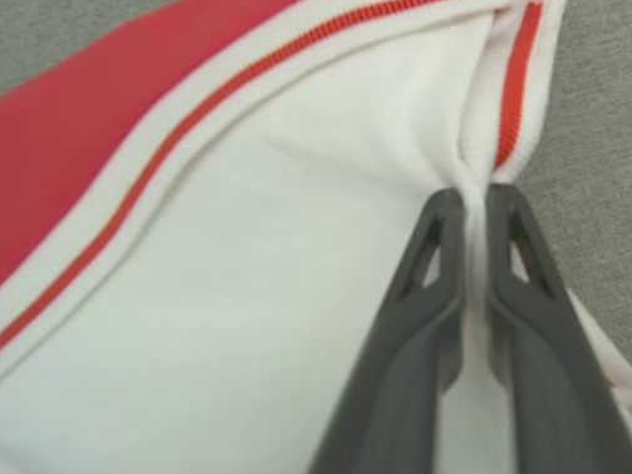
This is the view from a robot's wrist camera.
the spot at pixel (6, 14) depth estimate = 20.9 cm
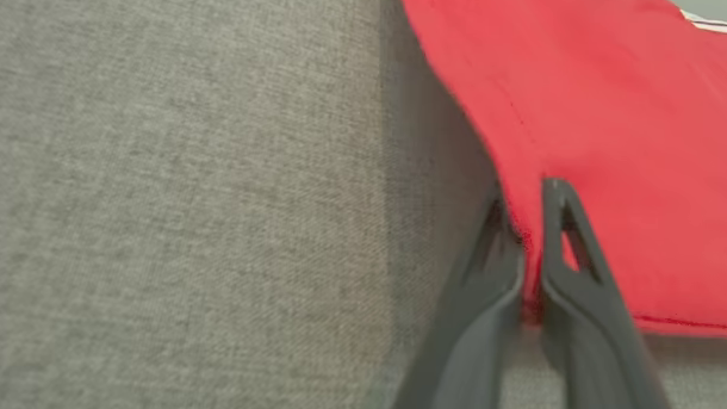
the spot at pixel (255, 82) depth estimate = 15.8 cm
